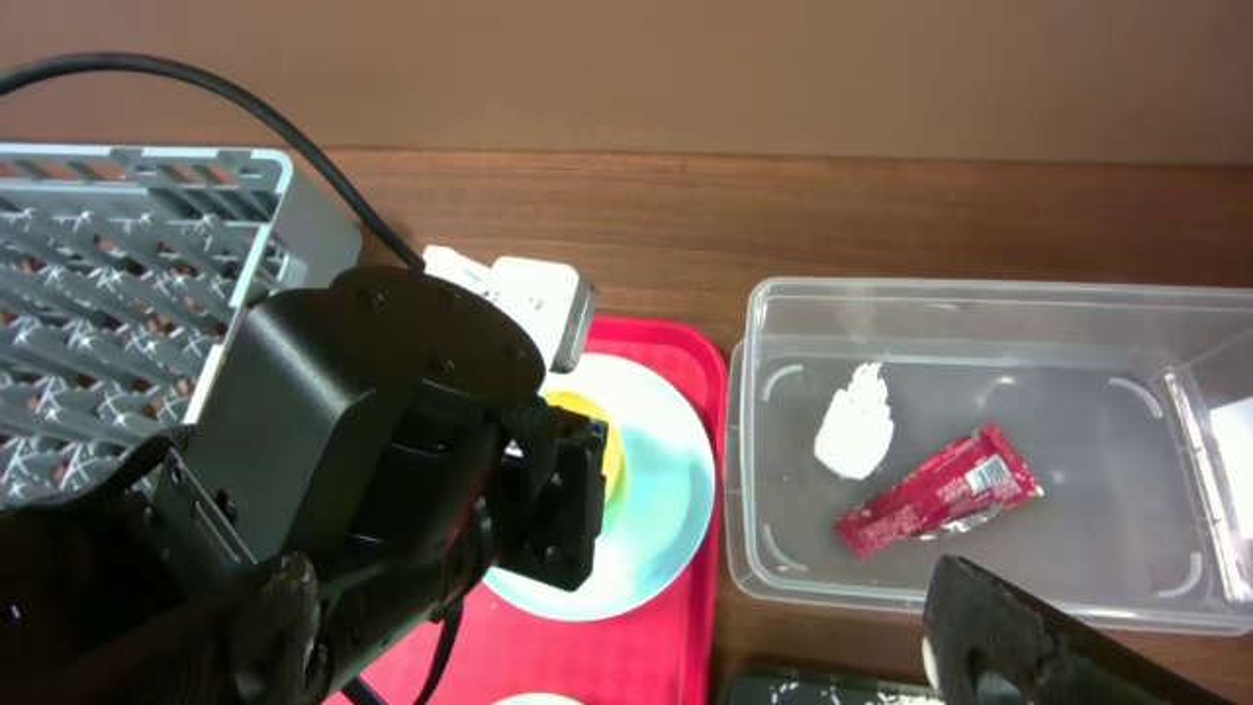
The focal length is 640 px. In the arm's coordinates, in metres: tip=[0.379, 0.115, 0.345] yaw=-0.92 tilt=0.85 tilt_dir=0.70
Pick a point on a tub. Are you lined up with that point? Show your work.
Tub: pixel (786, 529)
Where the gripper would land if it went straight down: (657, 624)
Gap right in the image ≈ 0.088 m
Gap up in the image ≈ 0.060 m
Image right, in the arm's axes = (cos(yaw), sin(yaw)) = (cos(-0.92), sin(-0.92)) = (0.606, -0.796)
Image up, in the arm's axes = (-sin(yaw), cos(yaw)) = (0.796, 0.606)
Move = gap right × image right + gap up × image up = 0.088 × (0.606, -0.796) + 0.060 × (0.796, 0.606) = (0.101, -0.034) m
Target = tip + move = (0.379, 0.115) + (0.101, -0.034) = (0.480, 0.081) m
Distance to move = √(0.101² + (-0.034)²) = 0.107 m
Lined up (within 0.02 m)? 0.107 ≥ 0.02, so no
